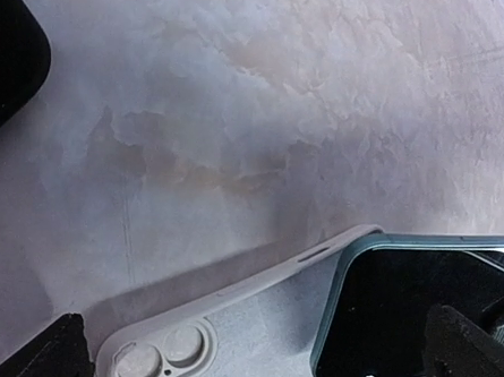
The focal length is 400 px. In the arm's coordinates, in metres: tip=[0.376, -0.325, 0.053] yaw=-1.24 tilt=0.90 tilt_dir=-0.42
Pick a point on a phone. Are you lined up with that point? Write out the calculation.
Phone: pixel (390, 280)
Going straight down, the gripper lands at: (171, 304)
Offset right in the image ≈ 0.056 m
Offset up in the image ≈ 0.006 m
Image right, in the arm's axes = (cos(yaw), sin(yaw)) = (cos(-1.24), sin(-1.24)) = (0.325, -0.946)
Image up, in the arm's axes = (-sin(yaw), cos(yaw)) = (0.946, 0.325)
Move = offset right × image right + offset up × image up = 0.056 × (0.325, -0.946) + 0.006 × (0.946, 0.325) = (0.024, -0.051) m
Goal = tip + move = (0.376, -0.325) + (0.024, -0.051) = (0.400, -0.376) m
Distance to move = √(0.024² + (-0.051)²) = 0.056 m
Lined up (within 0.02 m)? 0.056 ≥ 0.02, so no
